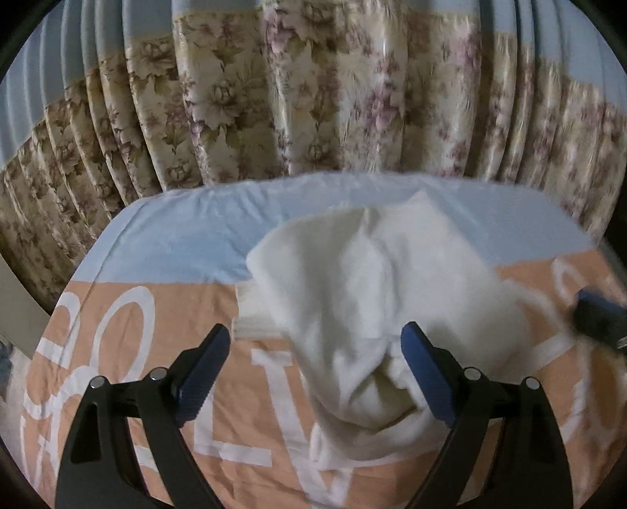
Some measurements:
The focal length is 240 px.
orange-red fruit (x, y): not in this picture
camera depth of point (204, 207) (centimeters): 35
